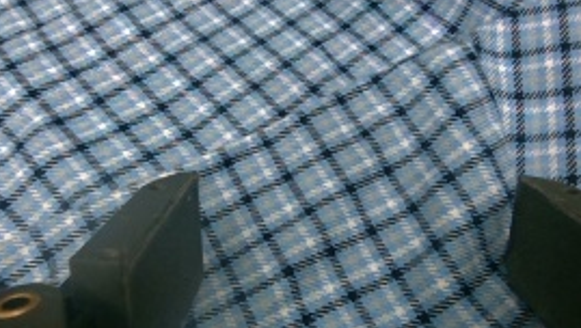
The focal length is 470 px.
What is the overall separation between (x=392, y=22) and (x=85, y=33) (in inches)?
3.30

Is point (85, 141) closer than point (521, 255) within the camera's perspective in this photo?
No

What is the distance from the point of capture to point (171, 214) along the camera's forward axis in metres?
0.075

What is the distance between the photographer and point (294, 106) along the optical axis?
120 mm

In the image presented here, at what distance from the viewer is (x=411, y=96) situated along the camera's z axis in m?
0.115

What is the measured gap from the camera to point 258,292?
9.6 cm

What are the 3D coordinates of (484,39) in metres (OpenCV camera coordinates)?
(0.049, -0.031, 0.116)

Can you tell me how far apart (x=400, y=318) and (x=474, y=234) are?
0.083 feet

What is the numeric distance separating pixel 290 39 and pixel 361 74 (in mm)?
22

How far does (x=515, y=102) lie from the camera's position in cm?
11.1

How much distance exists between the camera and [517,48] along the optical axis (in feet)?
0.369

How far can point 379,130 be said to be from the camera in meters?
0.114

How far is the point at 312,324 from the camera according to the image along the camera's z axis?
93 millimetres

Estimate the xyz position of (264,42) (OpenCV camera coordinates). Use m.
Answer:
(-0.007, -0.033, 0.129)

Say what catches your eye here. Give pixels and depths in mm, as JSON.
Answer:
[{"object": "cloth", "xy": [331, 162], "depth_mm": 110}]

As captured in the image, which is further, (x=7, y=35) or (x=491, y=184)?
(x=7, y=35)

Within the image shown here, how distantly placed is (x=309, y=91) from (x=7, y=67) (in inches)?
3.04
